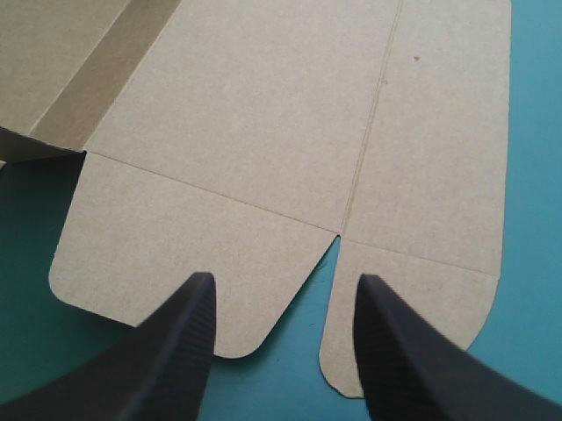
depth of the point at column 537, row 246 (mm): 276
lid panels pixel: column 264, row 115
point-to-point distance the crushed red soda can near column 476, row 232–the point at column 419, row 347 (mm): crushed red soda can not found
